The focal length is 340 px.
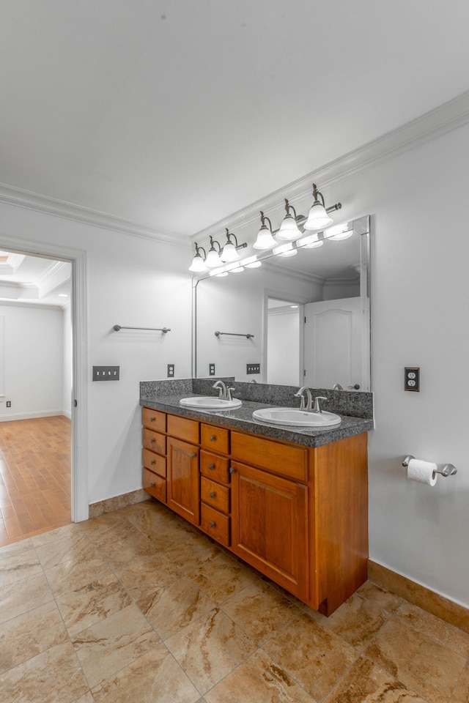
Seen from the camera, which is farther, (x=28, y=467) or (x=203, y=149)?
(x=28, y=467)

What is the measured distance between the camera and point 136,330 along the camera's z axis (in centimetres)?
277

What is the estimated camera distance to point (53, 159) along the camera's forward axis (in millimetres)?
1887

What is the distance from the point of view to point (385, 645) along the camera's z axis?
4.62 ft

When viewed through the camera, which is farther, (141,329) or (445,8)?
(141,329)

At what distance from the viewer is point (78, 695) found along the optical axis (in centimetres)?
120

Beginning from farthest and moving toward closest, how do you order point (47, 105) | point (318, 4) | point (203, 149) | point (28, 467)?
point (28, 467) > point (203, 149) > point (47, 105) > point (318, 4)

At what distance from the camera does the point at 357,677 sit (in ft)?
4.17

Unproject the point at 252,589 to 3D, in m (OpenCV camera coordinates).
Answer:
(0.09, 1.24, 1.75)

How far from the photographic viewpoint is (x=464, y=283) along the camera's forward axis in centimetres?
149

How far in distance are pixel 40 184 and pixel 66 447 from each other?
342cm

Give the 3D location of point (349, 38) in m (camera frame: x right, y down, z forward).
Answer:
(0.41, -1.11, 1.19)

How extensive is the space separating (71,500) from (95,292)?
5.33 feet

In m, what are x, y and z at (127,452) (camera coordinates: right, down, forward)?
(-0.87, 0.83, 2.74)

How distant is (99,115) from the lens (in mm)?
1561

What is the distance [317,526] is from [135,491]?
1.80m

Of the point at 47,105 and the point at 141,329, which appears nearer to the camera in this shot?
the point at 47,105

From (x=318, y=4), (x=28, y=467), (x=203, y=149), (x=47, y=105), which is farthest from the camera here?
(x=28, y=467)

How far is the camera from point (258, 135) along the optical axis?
1710 mm

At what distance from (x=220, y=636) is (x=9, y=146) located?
259 centimetres

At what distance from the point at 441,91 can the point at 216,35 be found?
97cm

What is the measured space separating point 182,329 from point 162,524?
1578 millimetres

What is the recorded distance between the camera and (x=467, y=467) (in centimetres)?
149
